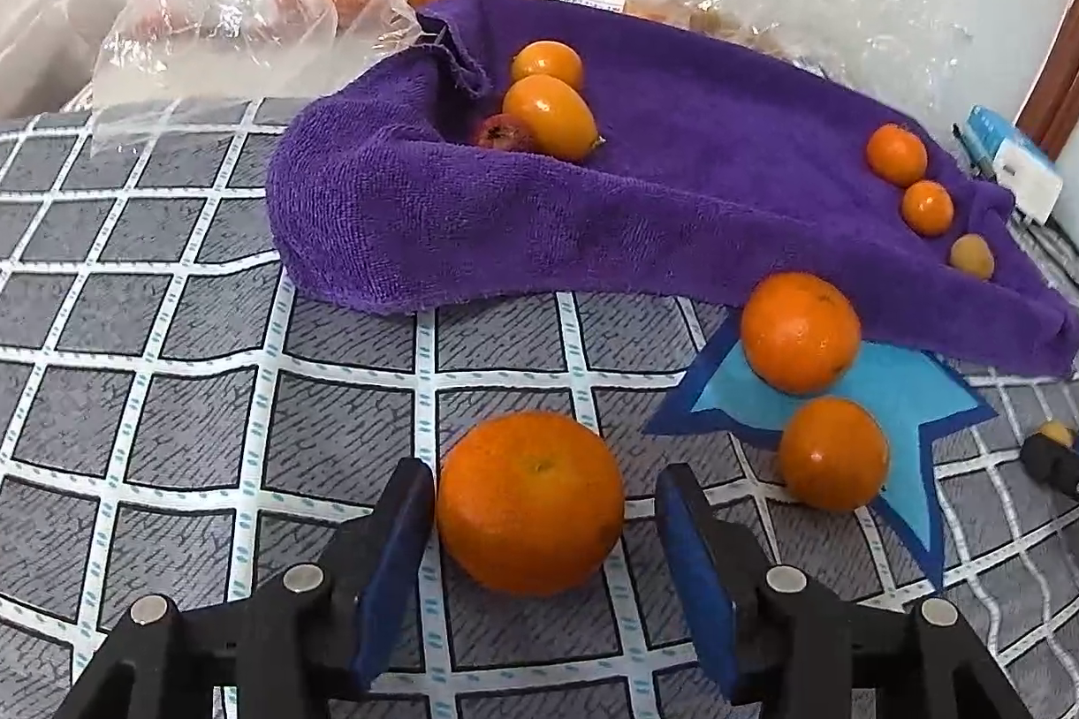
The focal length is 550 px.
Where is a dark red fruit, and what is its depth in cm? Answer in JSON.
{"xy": [501, 132], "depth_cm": 18.6}
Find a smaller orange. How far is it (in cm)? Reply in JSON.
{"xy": [929, 208], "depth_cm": 23.8}
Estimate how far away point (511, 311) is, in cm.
16.1
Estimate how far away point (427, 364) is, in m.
0.145
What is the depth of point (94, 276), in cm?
13.6
